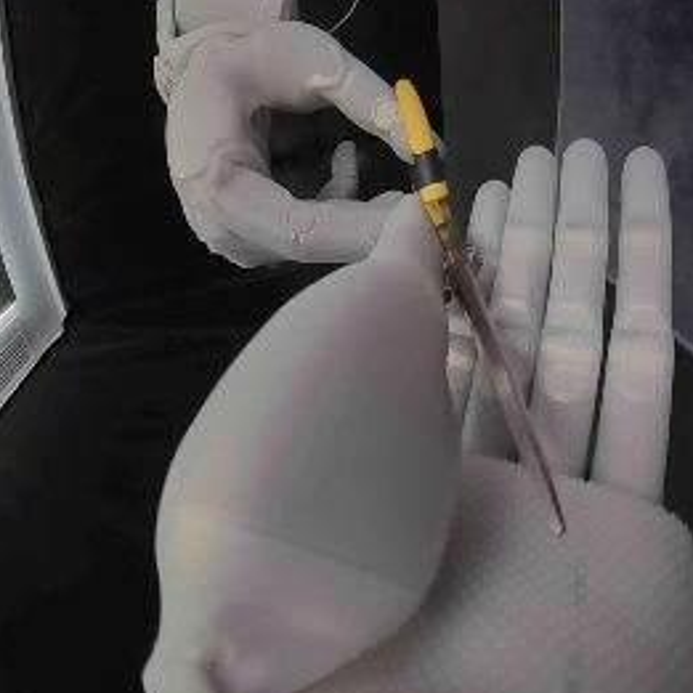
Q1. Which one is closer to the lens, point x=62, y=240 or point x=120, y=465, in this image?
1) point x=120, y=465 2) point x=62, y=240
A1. 1

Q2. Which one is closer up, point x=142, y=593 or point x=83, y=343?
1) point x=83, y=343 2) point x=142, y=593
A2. 2

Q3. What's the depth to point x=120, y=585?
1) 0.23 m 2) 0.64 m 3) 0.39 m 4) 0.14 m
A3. 2

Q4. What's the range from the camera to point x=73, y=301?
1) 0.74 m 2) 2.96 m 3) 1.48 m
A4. 3

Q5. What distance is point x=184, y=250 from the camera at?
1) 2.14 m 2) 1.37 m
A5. 2

